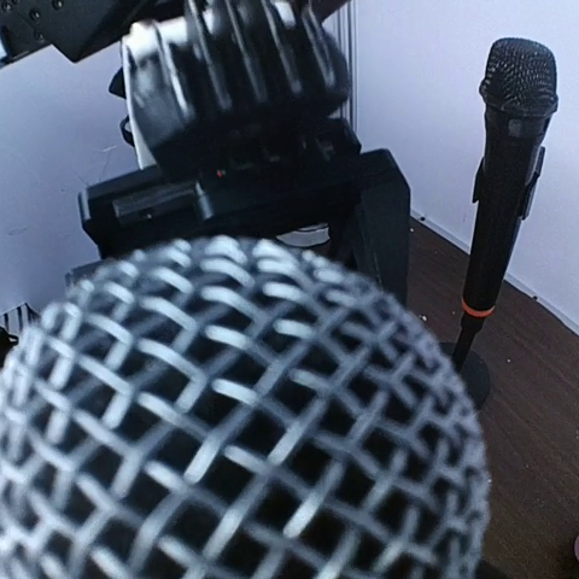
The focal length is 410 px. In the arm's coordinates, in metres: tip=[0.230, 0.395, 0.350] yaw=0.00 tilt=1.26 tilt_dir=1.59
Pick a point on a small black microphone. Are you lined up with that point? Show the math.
Small black microphone: pixel (518, 89)
Spot straight below the gripper: below the image
Gap right in the image ~ 0.138 m
Gap up in the image ~ 0.174 m
Image right, in the arm's axes = (cos(yaw), sin(yaw)) = (cos(0.00), sin(0.00)) = (1.000, 0.000)
Image up, in the arm's axes = (-sin(yaw), cos(yaw)) = (0.000, 1.000)
Move = gap right * image right + gap up * image up = 0.138 * (1.000, 0.000) + 0.174 * (0.000, 1.000) = (0.138, 0.174) m
Target = tip + move = (0.230, 0.395) + (0.138, 0.174) = (0.368, 0.569) m
Length of the move = sqrt(0.138**2 + 0.174**2) = 0.222 m
Lined up (within 0.02 m)? 0.222 >= 0.02, so no
